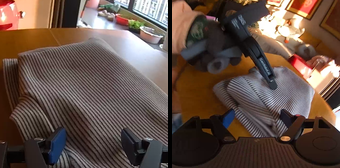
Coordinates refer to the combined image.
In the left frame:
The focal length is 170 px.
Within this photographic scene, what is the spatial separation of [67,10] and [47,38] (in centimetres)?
111.6

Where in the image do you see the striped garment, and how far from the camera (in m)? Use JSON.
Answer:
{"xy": [92, 86], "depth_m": 0.200}

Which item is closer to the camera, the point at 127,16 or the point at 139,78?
the point at 139,78

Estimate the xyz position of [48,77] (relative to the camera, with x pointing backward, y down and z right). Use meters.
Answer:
(-0.203, -0.008, -0.042)

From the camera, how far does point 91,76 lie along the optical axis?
0.707 feet

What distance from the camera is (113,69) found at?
0.24 metres

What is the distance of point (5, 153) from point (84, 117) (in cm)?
9.3

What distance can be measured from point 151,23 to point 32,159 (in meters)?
2.75

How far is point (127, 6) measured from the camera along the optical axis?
9.851 feet

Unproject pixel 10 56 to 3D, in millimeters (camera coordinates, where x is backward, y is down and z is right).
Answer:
(-306, -52, -140)

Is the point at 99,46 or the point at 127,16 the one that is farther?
the point at 127,16

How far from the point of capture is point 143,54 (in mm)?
418

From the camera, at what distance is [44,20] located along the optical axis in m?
0.90

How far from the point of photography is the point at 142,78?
24.5 cm

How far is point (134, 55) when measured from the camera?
39.8cm

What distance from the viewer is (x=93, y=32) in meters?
0.48

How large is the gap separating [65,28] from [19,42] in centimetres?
15.3

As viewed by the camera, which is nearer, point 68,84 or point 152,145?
point 152,145
